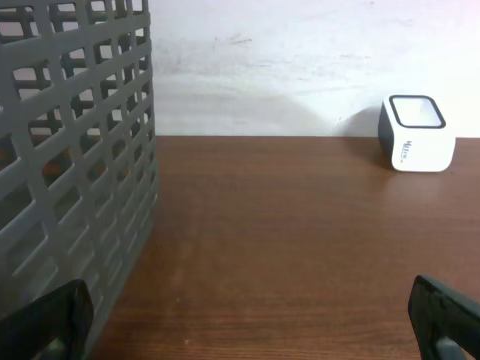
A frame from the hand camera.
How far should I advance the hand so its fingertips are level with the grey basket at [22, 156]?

0.064 meters

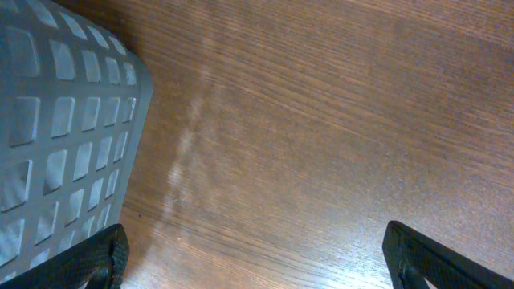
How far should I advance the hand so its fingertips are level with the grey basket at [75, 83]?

0.082 meters

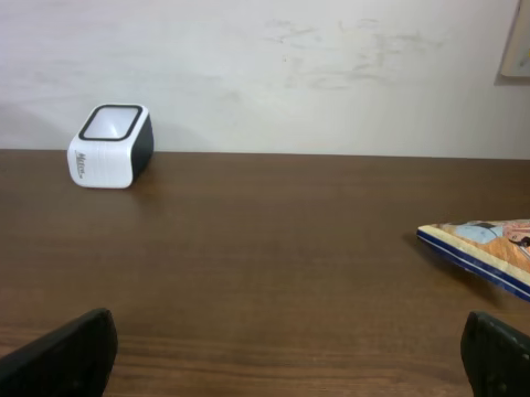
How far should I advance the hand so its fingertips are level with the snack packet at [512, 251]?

0.188 meters

